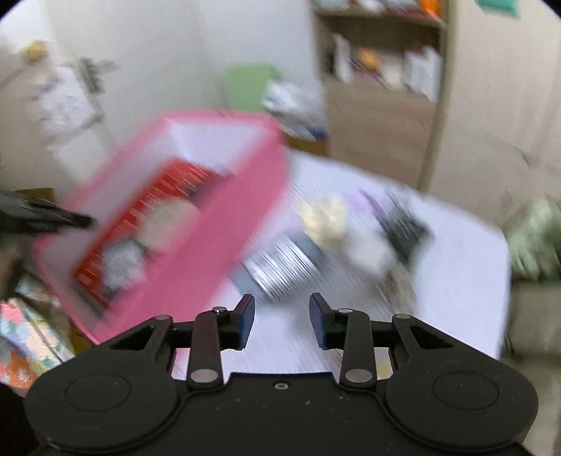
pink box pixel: (224, 245)
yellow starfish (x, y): Not in frame.
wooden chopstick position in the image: Can't see any wooden chopstick.
